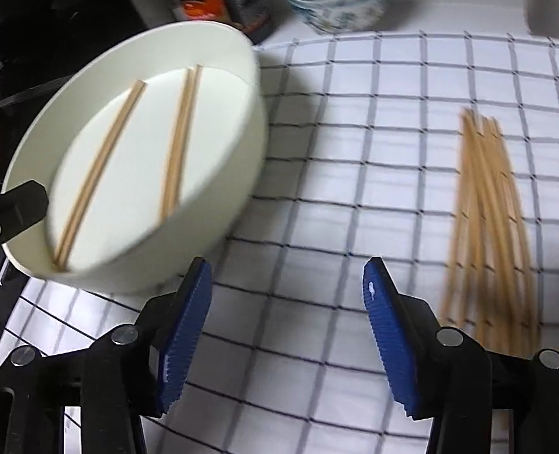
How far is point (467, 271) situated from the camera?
0.220m

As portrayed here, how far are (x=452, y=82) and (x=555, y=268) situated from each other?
0.634 ft

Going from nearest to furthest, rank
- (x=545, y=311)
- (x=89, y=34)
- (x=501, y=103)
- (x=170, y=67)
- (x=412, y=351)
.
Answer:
(x=412, y=351)
(x=545, y=311)
(x=501, y=103)
(x=170, y=67)
(x=89, y=34)

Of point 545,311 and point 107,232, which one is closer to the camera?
point 545,311

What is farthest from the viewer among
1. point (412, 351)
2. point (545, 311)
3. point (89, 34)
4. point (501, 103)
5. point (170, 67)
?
point (89, 34)

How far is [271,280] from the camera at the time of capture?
0.260m

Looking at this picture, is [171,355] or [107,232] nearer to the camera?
[171,355]

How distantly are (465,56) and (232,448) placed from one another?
0.387 m

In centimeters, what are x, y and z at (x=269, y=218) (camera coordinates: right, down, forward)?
(-0.8, -0.7, 28.4)

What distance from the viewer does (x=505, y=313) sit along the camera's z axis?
0.647 feet

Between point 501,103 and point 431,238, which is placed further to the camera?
point 501,103

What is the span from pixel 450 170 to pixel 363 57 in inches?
5.96

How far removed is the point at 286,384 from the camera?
222mm

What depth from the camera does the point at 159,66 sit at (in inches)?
14.83

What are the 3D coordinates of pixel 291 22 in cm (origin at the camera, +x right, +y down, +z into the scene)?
(1.5, -26.4, 41.1)

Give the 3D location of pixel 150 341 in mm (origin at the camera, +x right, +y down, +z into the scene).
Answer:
(-31, 29, 81)

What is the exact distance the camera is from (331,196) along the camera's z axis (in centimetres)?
27.8

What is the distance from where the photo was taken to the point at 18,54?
1.638ft

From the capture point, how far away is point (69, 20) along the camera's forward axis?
414 mm

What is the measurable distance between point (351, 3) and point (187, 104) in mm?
196

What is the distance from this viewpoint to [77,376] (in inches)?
2.79

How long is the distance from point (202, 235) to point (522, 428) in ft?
0.718

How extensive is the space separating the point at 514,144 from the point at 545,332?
0.515 ft
